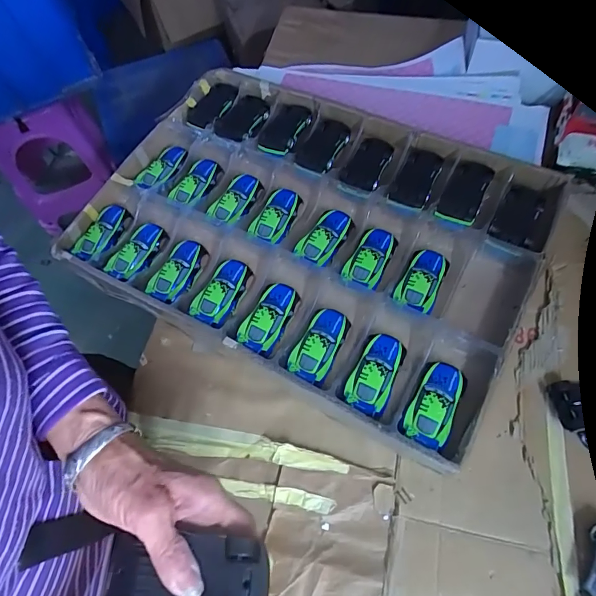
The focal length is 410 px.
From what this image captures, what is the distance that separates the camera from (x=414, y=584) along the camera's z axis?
1.425 ft

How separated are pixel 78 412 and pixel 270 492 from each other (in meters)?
0.284

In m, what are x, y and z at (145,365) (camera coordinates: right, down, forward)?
(-0.220, 0.098, 0.598)

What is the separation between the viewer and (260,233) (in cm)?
63.3

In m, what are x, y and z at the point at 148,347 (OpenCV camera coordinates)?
(-0.217, 0.072, 0.600)

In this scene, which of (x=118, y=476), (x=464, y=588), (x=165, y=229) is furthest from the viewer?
(x=165, y=229)

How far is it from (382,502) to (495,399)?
193 mm

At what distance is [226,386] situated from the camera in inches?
22.12

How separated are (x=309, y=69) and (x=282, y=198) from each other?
0.291 m

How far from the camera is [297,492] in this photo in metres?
0.490

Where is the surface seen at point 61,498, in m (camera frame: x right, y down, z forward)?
(-0.181, 0.154, 0.317)

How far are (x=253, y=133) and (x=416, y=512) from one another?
2.033 ft

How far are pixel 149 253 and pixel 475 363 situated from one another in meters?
0.493

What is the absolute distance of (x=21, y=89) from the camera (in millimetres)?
1086

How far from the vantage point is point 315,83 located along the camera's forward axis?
0.788 meters

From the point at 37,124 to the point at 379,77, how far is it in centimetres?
110.9

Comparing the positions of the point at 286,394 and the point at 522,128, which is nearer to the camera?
the point at 286,394

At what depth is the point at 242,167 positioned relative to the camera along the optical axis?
69.4 centimetres

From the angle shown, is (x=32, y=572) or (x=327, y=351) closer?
(x=32, y=572)

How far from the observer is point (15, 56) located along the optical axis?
3.413 feet

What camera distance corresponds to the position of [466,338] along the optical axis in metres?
0.512

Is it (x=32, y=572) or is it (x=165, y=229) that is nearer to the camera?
(x=32, y=572)

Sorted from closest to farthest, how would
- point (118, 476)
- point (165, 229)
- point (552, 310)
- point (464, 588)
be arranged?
point (118, 476)
point (464, 588)
point (552, 310)
point (165, 229)
